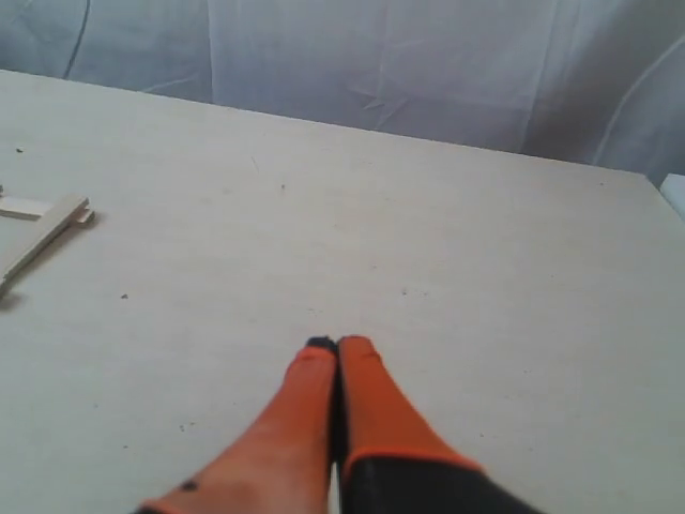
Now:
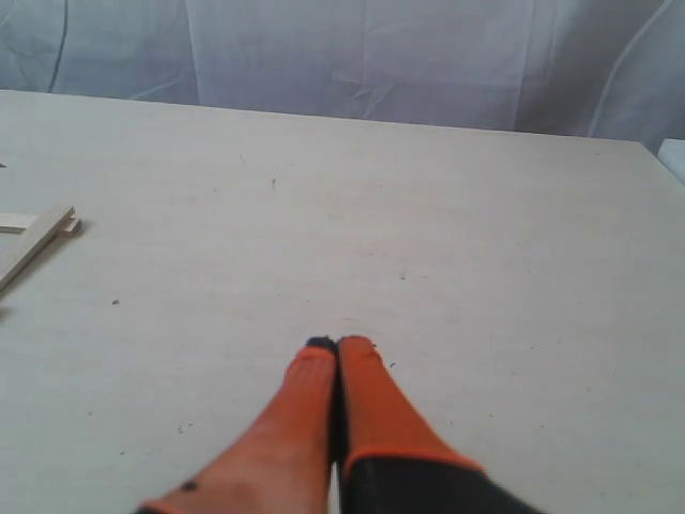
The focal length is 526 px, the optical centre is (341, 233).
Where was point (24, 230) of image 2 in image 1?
[39, 218]
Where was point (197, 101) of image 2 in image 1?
[211, 99]
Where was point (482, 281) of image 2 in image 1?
[481, 302]
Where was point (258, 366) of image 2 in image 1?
[259, 371]
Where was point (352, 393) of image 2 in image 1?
on the gripper
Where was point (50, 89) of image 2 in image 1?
[66, 76]
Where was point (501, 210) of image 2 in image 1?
[504, 232]
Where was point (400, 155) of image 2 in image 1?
[409, 170]
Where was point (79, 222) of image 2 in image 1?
[93, 213]
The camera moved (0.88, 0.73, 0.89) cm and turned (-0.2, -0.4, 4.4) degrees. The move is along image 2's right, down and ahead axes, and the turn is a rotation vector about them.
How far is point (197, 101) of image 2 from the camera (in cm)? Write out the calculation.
Same point in image 1: (211, 99)
Lens distortion: small
Corrected for the turn = (211, 99) rotated by (0.2, 0.4, -4.4) degrees = (205, 108)
Shift in x = 205 - 197 = 8 px, too small to triangulate
Depth by eye: about 82.6 cm
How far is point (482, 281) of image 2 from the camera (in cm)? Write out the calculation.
Same point in image 1: (481, 302)
Lens distortion: small
Corrected for the turn = (481, 302) rotated by (0.2, 0.4, -4.4) degrees = (490, 289)
Shift in x = 490 - 482 = 8 px, too small to triangulate
Depth by eye: about 42.2 cm
